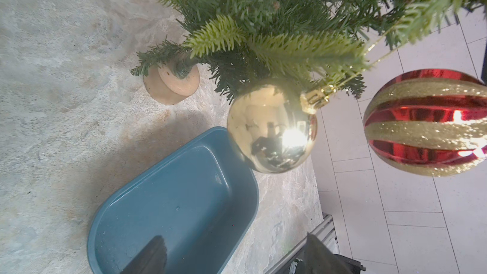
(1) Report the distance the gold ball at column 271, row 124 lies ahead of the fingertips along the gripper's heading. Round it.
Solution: Around 4 centimeters forward.
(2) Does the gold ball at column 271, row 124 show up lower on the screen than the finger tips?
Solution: No.
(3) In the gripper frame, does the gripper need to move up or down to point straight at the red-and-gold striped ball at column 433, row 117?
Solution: Move up.
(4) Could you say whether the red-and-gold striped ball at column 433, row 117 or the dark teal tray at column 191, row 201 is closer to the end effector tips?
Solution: Looks like the red-and-gold striped ball.
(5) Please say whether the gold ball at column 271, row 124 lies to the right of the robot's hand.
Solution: yes
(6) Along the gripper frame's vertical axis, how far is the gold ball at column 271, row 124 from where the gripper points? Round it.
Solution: That's 4 centimeters up, gripper frame.
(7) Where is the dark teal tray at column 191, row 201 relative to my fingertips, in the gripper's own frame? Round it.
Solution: The gripper should go 7 centimeters left, 16 centimeters down and 18 centimeters forward.
